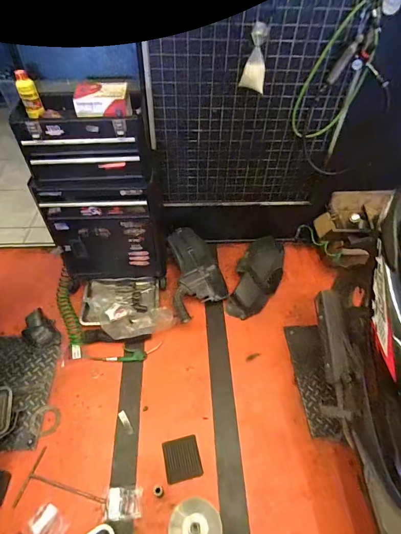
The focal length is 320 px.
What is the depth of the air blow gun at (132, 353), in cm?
149.8
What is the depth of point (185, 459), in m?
1.231
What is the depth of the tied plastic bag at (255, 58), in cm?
127.9
